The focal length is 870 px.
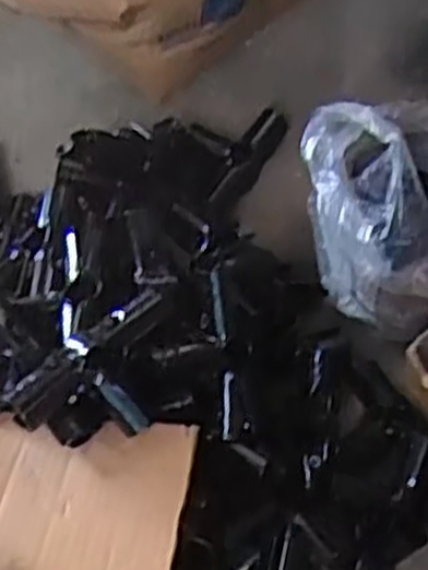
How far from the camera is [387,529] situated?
670 millimetres

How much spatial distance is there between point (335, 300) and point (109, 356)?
0.776 feet

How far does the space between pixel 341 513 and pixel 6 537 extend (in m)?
0.252

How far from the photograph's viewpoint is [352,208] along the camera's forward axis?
0.737m

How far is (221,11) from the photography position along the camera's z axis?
1004 mm

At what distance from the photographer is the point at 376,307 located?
2.465 ft

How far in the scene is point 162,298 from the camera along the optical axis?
64.6 cm

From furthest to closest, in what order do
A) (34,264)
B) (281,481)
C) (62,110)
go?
(62,110), (34,264), (281,481)

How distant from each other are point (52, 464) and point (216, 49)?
21.81 inches

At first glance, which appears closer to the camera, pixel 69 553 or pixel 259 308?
pixel 69 553

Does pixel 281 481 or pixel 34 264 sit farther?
pixel 34 264

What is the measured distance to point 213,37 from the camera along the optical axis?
3.288ft

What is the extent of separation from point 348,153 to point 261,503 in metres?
0.327

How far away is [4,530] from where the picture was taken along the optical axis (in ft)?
2.022

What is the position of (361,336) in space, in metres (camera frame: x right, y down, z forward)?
(0.133, 0.047, 0.780)

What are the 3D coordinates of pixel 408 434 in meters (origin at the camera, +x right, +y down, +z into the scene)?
(0.160, 0.122, 0.700)

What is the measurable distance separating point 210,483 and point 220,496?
0.49 inches

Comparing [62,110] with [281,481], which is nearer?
[281,481]

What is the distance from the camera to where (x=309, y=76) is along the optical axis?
1075 millimetres

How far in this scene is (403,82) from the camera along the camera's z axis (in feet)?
3.307

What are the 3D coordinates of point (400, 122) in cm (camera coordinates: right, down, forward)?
(16.8, -14.6, 79.3)

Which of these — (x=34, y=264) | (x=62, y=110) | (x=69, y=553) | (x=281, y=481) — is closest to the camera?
(x=69, y=553)

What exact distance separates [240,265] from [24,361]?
183mm
